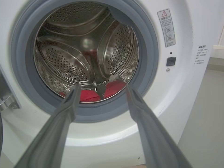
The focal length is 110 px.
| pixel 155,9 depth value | 23.3 cm |
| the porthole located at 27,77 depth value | 25.2 cm |
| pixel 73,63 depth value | 69.6 cm |
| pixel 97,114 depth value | 34.8 cm |
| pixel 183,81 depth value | 31.2 cm |
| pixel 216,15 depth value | 24.2 cm |
